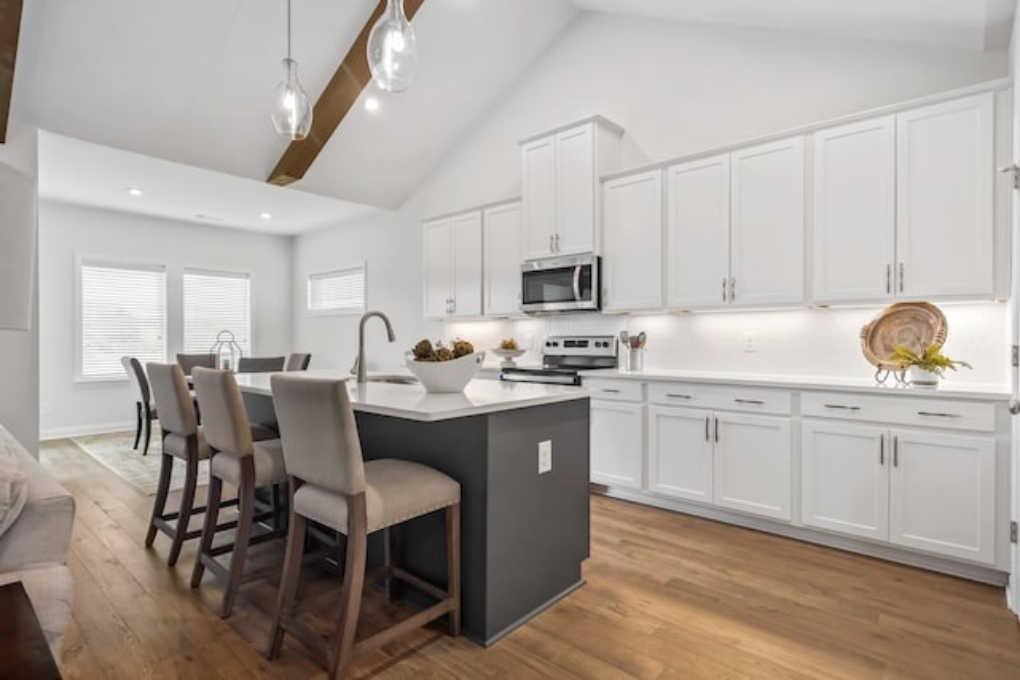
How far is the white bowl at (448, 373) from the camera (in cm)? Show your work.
Opposite edges: (406, 365), (481, 362)
Actual size ≈ 32.2 cm
Apparent size = sqrt((481 - 406)^2 + (365 - 362)^2) = 75 px
Focal length ≈ 530 px
Depth = focal length * actual size / apparent size = 530 * 32.2 / 75 = 227.5 cm
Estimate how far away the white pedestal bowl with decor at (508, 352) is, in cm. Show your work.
Opposite edges: (500, 367), (523, 349)
Actual size ≈ 26.1 cm
Apparent size = sqrt((523 - 500)^2 + (367 - 349)^2) = 29 px
Depth = focal length * actual size / apparent size = 530 * 26.1 / 29 = 477.0 cm
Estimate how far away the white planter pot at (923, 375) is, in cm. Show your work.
Opposite edges: (906, 372), (939, 382)
Actual size ≈ 17.3 cm
Apparent size = sqrt((939 - 906)^2 + (382 - 372)^2) = 34 px
Depth = focal length * actual size / apparent size = 530 * 17.3 / 34 = 269.7 cm
